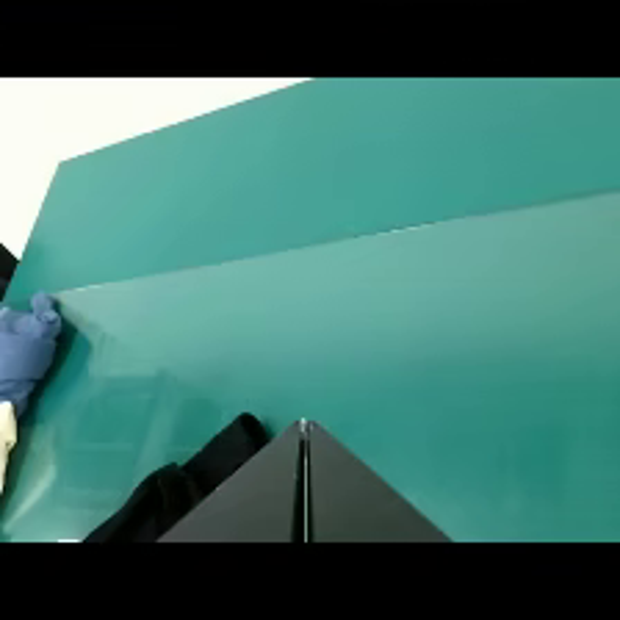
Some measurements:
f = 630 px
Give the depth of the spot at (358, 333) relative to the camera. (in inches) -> 26.7 inches
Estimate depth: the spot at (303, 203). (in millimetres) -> 825 millimetres
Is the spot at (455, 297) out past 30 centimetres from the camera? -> Yes
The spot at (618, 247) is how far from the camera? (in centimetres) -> 57.4 centimetres
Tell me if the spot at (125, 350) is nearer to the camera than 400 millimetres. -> No
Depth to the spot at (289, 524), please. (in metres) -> 0.123 metres
